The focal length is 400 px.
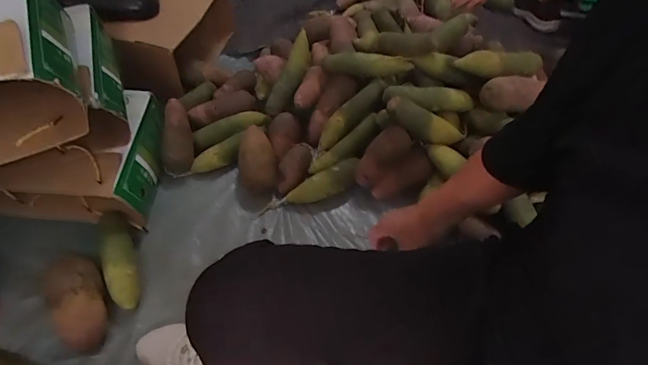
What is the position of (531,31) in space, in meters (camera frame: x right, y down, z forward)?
(0.717, -0.520, 1.375)

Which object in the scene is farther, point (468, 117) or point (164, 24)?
point (164, 24)

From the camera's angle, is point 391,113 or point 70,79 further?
point 391,113

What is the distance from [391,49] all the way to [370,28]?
21.3 cm

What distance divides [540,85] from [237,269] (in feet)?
3.215

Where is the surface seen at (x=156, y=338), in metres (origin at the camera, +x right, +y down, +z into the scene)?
(-0.281, 0.261, 0.668)

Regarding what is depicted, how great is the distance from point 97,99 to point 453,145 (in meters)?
0.733

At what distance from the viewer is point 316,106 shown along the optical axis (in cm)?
99.0

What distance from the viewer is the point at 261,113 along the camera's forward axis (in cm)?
99.5

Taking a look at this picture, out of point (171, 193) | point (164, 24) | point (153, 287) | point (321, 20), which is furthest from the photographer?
point (321, 20)

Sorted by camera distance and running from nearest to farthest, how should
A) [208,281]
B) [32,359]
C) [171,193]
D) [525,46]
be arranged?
[208,281] → [32,359] → [171,193] → [525,46]

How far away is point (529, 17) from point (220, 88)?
1.072 metres

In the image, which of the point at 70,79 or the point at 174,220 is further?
the point at 174,220

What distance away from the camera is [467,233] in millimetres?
742

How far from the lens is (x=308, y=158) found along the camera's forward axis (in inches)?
38.35

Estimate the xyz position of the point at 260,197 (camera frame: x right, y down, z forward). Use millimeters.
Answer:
(-141, 33, 893)

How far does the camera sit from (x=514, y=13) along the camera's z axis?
1.421 metres

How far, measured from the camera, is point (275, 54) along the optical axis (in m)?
1.043

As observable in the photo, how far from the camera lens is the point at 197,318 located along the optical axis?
34.4cm

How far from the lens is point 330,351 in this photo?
353 mm

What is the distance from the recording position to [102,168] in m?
0.758

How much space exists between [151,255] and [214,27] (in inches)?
27.03

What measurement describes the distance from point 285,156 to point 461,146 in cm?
41.3
